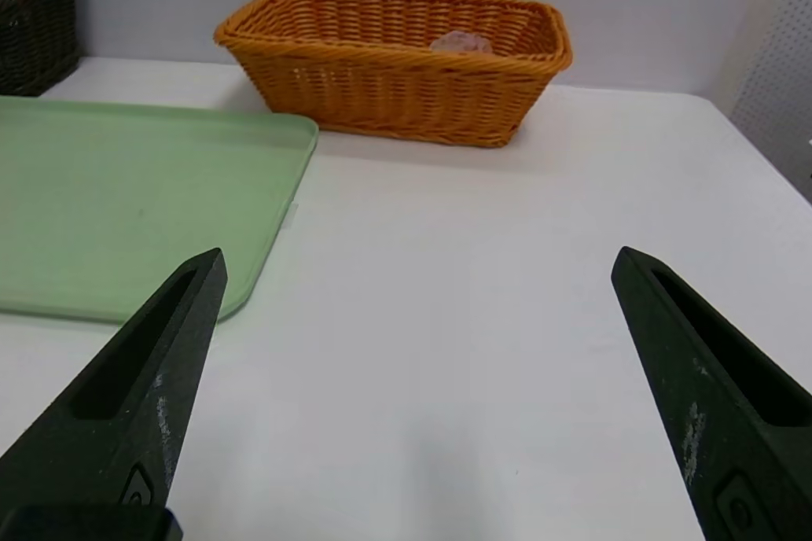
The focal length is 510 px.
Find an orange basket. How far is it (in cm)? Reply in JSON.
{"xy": [343, 68], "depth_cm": 40.8}
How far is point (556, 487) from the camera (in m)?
0.21
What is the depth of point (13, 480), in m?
0.07
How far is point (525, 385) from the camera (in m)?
0.26
